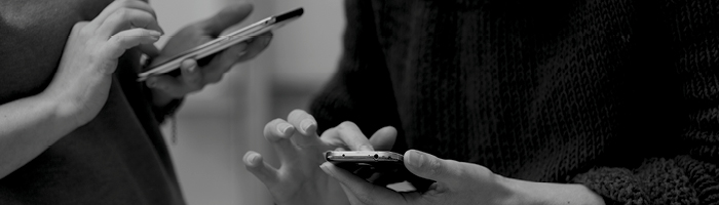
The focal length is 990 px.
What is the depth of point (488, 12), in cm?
89.2
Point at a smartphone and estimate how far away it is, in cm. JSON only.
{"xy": [222, 43], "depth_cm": 80.8}
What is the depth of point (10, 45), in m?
0.741
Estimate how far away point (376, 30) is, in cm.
100.0
